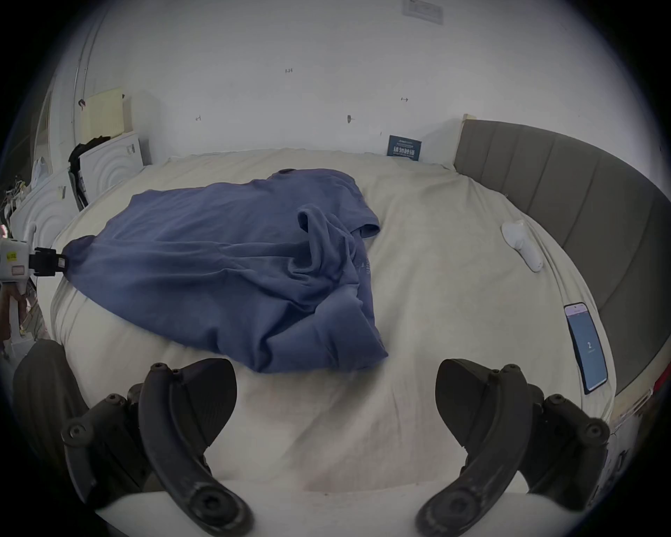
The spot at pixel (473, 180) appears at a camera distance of 57 cm.
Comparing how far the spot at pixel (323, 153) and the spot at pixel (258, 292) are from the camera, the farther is the spot at pixel (323, 153).
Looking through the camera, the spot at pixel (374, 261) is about 23 cm away.
